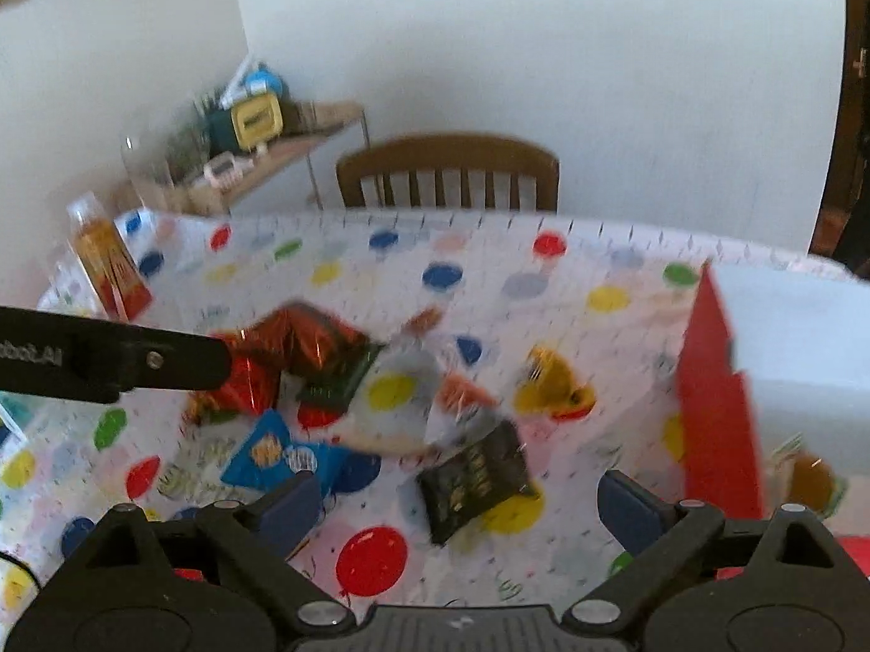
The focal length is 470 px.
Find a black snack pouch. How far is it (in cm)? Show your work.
Location: (487, 473)
Opposite edges: (426, 508), (523, 454)
Size in pixels = √((523 - 426)² + (508 - 454)²) = 111 px
Real size ≈ 6.8 cm
Distance from the camera = focal length × real size / size in pixels = 470 × 6.8 / 111 = 28.8 cm
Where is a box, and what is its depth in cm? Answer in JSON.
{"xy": [857, 367], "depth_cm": 28.9}
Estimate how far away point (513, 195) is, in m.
0.832
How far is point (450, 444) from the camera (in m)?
0.292
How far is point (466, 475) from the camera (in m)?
0.270
